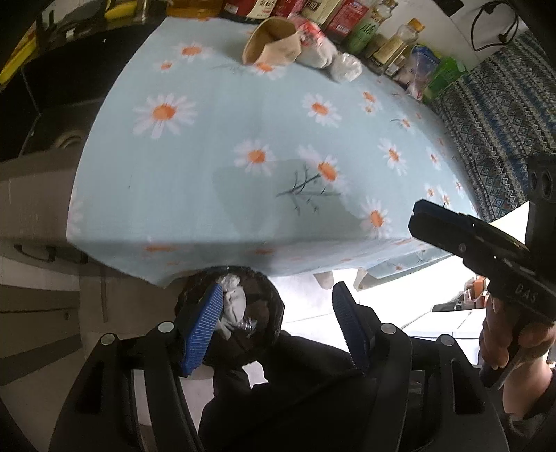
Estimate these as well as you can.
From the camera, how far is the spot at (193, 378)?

~769 millimetres

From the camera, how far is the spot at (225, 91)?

~192 millimetres

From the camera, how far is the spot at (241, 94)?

~199 millimetres

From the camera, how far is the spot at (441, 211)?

~138 millimetres

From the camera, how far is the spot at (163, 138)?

~153 millimetres

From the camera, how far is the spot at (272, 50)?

~201 millimetres

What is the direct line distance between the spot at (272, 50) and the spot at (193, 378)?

~1142 millimetres

